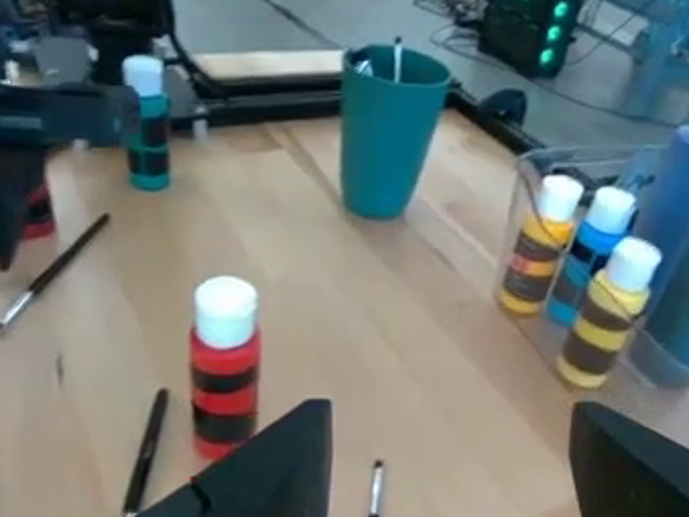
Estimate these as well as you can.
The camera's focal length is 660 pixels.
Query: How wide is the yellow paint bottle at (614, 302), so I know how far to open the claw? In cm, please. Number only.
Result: 3
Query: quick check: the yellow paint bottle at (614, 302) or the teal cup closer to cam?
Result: yellow paint bottle
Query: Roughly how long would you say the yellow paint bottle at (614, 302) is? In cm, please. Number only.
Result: 10
